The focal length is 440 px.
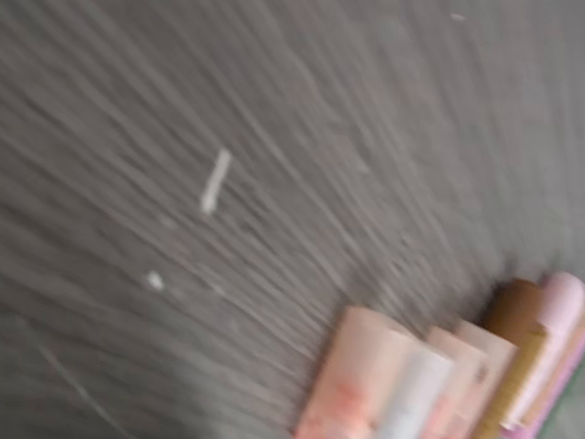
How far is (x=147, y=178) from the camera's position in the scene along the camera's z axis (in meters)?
0.063

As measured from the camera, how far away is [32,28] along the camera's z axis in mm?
49

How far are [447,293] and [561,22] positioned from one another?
7.1cm

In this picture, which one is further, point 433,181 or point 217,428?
point 433,181

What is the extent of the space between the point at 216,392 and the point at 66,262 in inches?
1.68

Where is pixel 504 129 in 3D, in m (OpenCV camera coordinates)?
(0.054, -0.021, 0.131)

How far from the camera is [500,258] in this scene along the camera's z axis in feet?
0.509

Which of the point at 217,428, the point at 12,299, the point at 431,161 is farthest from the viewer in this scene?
the point at 431,161

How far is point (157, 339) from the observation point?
0.237ft

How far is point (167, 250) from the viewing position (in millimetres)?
69

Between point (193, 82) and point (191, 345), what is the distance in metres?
0.043

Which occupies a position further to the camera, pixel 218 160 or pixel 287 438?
pixel 287 438

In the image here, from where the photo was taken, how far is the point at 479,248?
0.470 ft

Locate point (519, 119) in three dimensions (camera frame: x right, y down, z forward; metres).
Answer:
(0.058, -0.024, 0.134)

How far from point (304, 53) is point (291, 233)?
0.098ft

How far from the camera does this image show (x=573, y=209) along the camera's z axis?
0.182 meters

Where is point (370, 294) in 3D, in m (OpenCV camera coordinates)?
(0.018, 0.018, 0.112)

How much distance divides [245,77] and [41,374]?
54 millimetres

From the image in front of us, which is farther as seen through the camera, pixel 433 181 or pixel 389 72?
pixel 433 181

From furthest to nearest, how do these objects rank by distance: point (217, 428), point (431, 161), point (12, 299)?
1. point (431, 161)
2. point (217, 428)
3. point (12, 299)

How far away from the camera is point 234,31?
2.65 inches

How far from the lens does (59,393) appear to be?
2.43 inches
